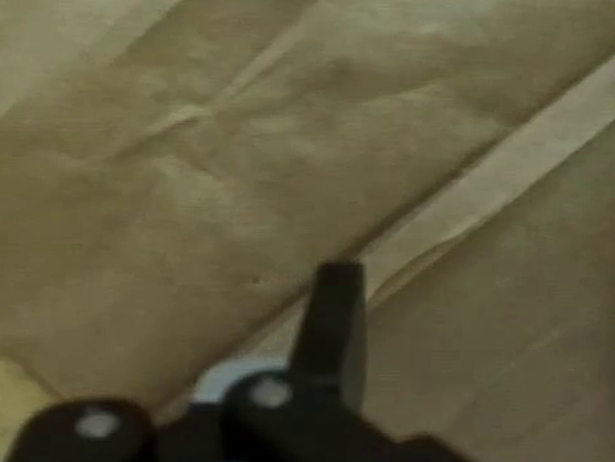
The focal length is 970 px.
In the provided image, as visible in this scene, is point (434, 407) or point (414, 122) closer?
point (414, 122)

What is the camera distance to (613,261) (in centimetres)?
19.9

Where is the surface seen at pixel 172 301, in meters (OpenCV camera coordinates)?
(-0.026, 0.014, 0.201)

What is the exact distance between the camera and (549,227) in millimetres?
195

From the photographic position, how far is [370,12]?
176 mm

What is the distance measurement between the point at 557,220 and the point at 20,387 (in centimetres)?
11.6

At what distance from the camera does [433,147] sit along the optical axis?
188 millimetres

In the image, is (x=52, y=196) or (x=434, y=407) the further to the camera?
(x=434, y=407)

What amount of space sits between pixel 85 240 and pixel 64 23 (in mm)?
43

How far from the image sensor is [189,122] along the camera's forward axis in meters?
0.185

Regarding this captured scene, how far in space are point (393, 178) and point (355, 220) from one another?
0.012m

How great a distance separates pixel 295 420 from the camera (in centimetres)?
11.2

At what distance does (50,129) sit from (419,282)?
7.7 centimetres

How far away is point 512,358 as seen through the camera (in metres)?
0.209

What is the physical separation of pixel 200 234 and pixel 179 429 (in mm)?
79

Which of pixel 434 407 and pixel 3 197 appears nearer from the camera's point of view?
pixel 3 197

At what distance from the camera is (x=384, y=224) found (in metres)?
0.195

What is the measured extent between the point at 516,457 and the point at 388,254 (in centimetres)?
6.3

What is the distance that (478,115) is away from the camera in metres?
0.185

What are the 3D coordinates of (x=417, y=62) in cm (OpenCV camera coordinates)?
(2.1, -3.2, 18.1)

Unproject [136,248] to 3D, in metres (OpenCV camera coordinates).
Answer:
(-0.033, 0.003, 0.196)
